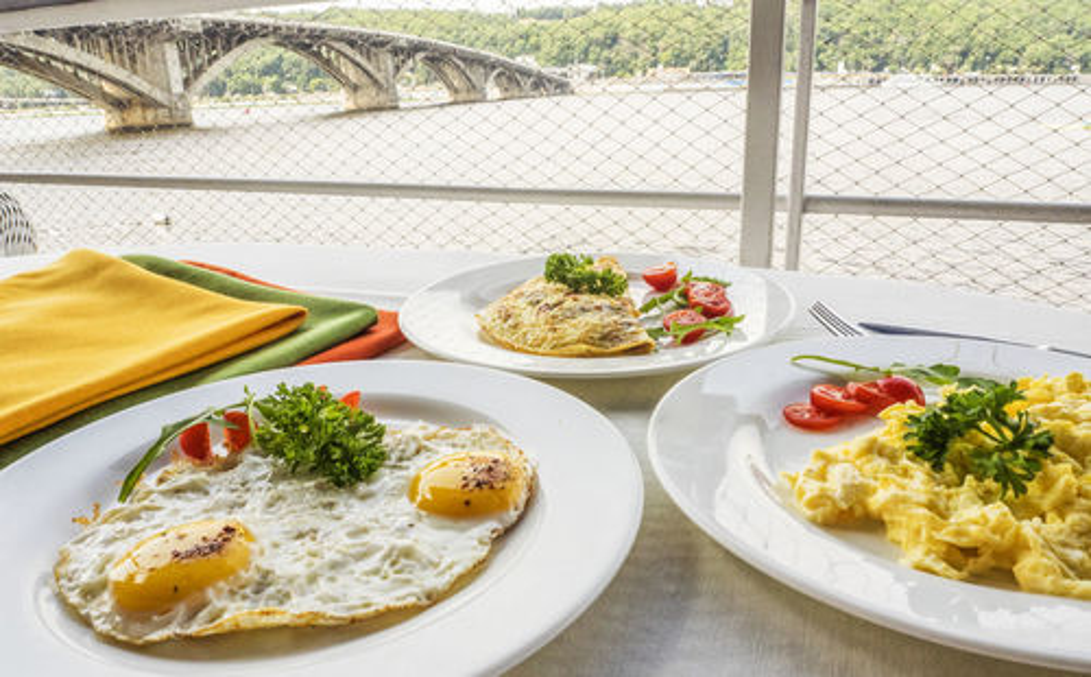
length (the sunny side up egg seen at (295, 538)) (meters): 0.194
